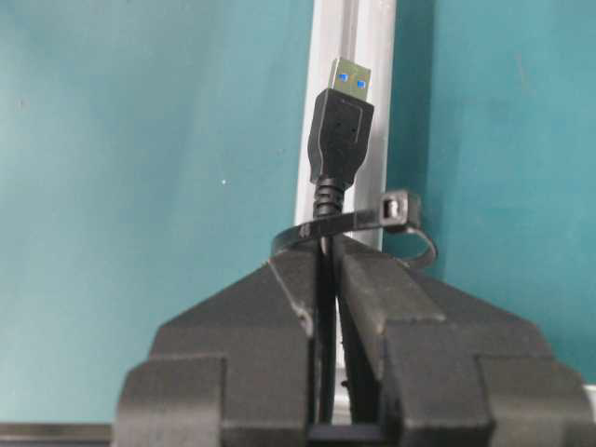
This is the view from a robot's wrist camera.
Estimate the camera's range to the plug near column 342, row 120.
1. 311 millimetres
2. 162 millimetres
2
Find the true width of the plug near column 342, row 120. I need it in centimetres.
1.6 centimetres
